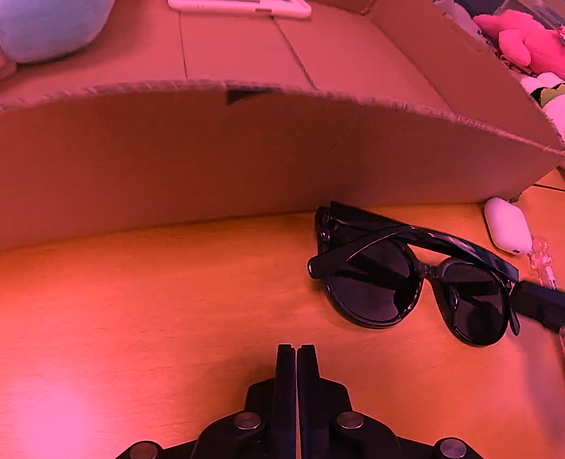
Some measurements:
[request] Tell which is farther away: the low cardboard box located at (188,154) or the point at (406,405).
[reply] the point at (406,405)
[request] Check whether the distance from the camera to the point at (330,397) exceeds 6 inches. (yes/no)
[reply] no
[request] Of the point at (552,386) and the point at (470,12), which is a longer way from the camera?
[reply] the point at (470,12)
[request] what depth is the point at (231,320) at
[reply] 5.1 inches
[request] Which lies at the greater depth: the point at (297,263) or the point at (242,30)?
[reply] the point at (242,30)
